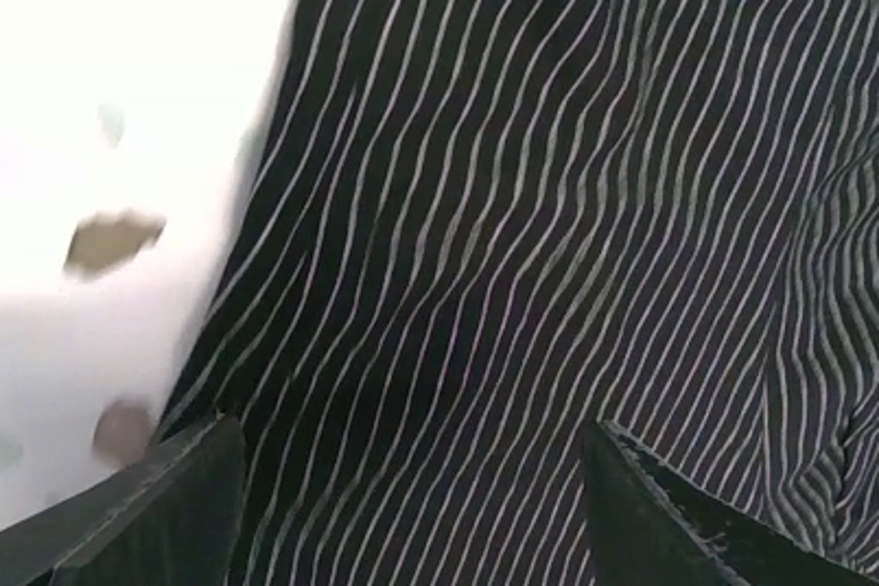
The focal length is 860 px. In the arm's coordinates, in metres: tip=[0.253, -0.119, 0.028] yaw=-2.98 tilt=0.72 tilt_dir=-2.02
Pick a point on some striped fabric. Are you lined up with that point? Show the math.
Striped fabric: pixel (709, 119)
Spot straight below the gripper: (369, 398)
Gap right in the picture ≈ 0.080 m
Gap up in the picture ≈ 0.052 m
Picture right, in the arm's axes = (cos(yaw), sin(yaw)) = (cos(-2.98), sin(-2.98)) = (-0.987, -0.161)
Picture up, in the arm's axes = (-sin(yaw), cos(yaw)) = (0.161, -0.987)
Move = gap right · picture right + gap up · picture up = 0.080 · (-0.987, -0.161) + 0.052 · (0.161, -0.987) = (-0.071, -0.064) m
Target = tip + move = (0.253, -0.119) + (-0.071, -0.064) = (0.182, -0.183) m
Length of the move = √((-0.071)² + (-0.064)²) = 0.096 m
Lined up (within 0.02 m)? 0.096 ≥ 0.02, so no
